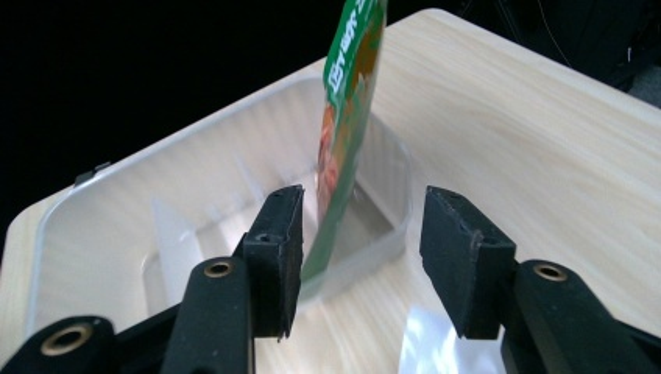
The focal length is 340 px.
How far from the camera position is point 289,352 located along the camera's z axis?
23.7 centimetres

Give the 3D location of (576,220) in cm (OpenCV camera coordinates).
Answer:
(18.4, 2.5, 25.1)

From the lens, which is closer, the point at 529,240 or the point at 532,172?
the point at 529,240

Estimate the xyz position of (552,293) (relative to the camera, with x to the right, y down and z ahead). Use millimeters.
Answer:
(40, 19, 61)

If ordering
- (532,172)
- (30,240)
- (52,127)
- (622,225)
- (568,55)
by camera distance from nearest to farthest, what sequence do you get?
(622,225) → (532,172) → (30,240) → (52,127) → (568,55)

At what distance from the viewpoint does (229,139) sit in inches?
11.02

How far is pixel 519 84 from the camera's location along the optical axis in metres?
0.351

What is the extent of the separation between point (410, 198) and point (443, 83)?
210 millimetres

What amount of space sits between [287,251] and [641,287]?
25.7cm

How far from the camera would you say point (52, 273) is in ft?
0.713

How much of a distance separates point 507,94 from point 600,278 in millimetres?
198

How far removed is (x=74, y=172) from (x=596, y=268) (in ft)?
3.600

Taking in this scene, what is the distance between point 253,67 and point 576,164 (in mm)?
841

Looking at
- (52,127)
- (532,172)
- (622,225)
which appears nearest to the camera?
(622,225)

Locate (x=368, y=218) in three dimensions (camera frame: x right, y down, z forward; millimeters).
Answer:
(33, 28, 291)

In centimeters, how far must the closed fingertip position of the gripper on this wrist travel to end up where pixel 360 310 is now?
15.6

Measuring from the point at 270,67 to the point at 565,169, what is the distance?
0.842 m

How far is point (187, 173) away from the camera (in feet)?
0.919

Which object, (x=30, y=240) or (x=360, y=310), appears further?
(x=30, y=240)

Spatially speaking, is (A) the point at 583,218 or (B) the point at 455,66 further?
(B) the point at 455,66

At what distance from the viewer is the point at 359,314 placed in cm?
24.3

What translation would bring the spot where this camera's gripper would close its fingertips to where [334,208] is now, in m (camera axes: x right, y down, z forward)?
(-0.007, 0.005, 0.066)

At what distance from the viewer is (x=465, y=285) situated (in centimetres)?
7.5

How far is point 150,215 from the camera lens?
287 mm

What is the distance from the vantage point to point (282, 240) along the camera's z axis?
0.238ft

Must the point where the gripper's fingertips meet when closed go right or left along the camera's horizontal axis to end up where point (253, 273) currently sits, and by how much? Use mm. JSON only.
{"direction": "left", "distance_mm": 25}

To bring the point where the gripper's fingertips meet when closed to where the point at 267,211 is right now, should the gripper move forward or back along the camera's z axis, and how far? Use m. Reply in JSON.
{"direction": "back", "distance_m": 0.026}
